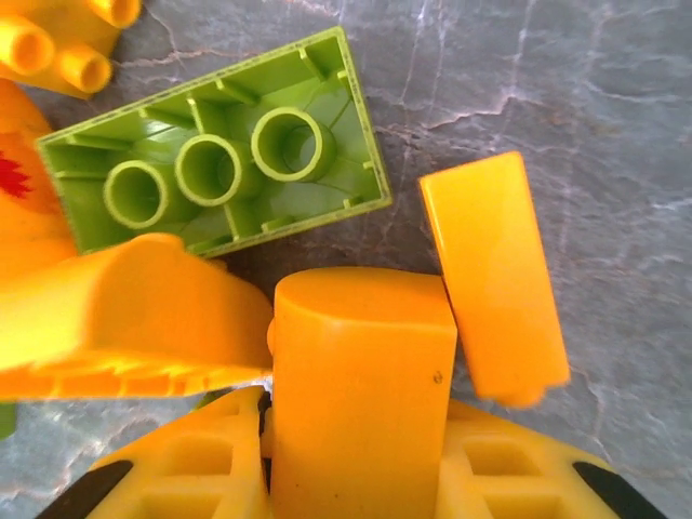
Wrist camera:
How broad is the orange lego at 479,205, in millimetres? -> ~16 millimetres.
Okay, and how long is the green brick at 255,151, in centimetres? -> ~6.2 centimetres.
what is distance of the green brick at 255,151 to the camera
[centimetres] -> ~8.1 centimetres.
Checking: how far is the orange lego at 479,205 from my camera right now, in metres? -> ~0.067 metres.
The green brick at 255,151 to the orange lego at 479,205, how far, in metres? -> ~0.043 metres.
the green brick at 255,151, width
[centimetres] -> ~3.4 centimetres.
